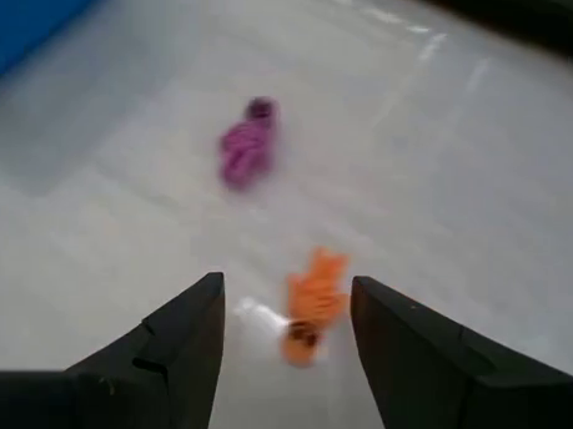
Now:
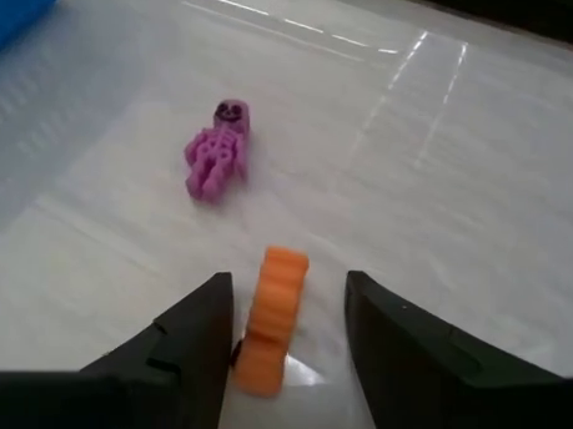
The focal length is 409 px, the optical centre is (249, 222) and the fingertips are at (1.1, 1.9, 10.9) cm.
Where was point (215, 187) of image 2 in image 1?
[243, 175]
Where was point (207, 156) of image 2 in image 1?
[237, 147]
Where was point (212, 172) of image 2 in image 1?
[241, 162]
